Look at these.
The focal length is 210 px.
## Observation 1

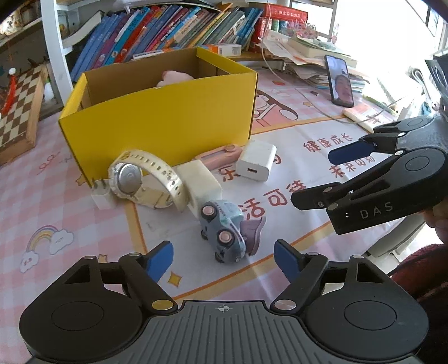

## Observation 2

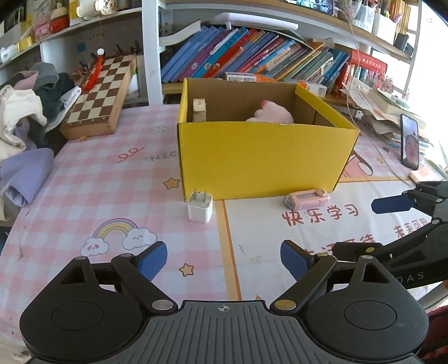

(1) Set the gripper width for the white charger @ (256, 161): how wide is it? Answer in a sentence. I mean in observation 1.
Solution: For the white charger @ (256, 161), the width is 4.1 centimeters.
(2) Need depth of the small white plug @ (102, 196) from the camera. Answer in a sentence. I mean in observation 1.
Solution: The depth at the small white plug @ (102, 196) is 20.9 centimeters.
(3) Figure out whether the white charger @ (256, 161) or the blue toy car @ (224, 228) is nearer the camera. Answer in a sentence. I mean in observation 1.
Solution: Depth-wise, of the blue toy car @ (224, 228) and the white charger @ (256, 161), the nearer is the blue toy car.
